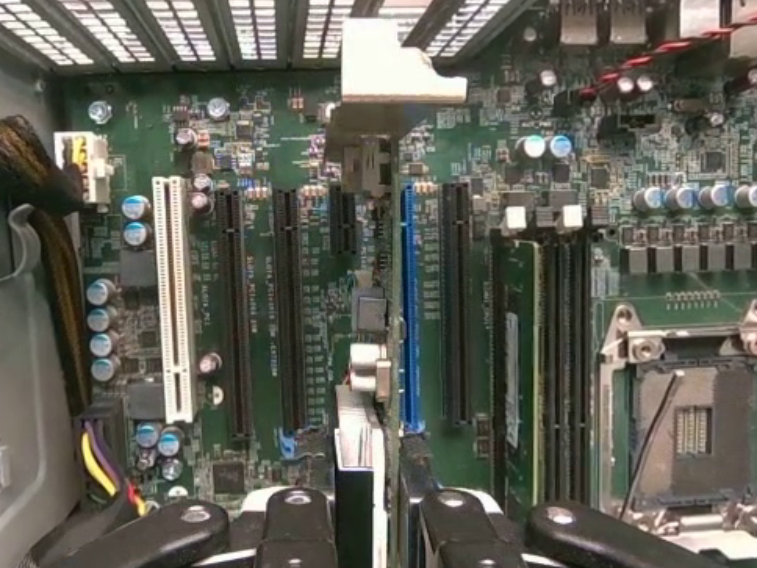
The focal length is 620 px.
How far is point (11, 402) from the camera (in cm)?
18.0
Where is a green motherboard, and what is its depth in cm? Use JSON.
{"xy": [282, 127], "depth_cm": 22.3}
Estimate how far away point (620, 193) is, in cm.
23.3
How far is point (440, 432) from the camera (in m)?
0.234
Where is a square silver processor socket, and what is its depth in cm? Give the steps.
Pixel: (690, 421)
Edges: (691, 324), (691, 521)
Size in pixels = 521 - 324 = 197 px
True size ≈ 7.9 cm
Depth = focal length · true size / size in pixels = 620 · 7.9 / 197 = 24.9 cm
